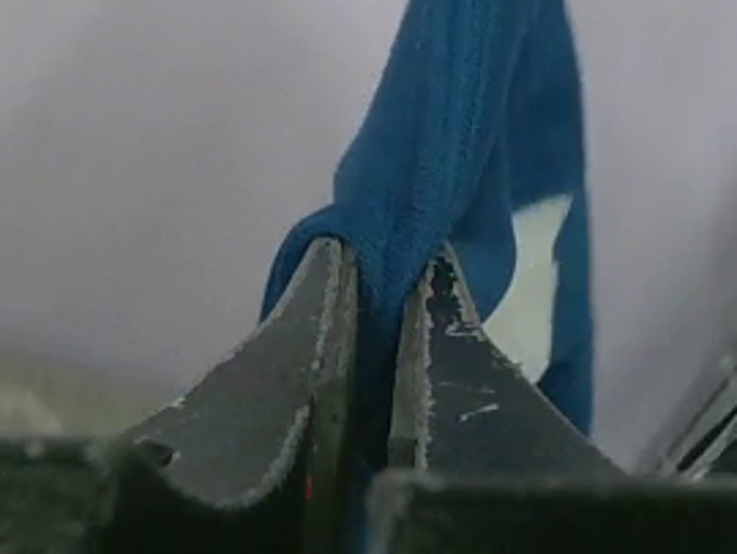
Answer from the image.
1. Guess how far the surface at (623,66) is from the lens. In millimetres, please. Leave out the unit.
695
2. Say whether the surface at (481,446) is located less than 200 millimetres from the camera that shot this.
yes
3. Quick one: depth of the surface at (20,298), in millimetres? Leave out the unit.
854
4. How much more remote from the camera is the surface at (23,244) than the surface at (479,495), in millimetres? Leave out the unit.
786
5. The surface at (623,66) from the surface at (23,244), distance, in millimetres? Leave out the unit.
460
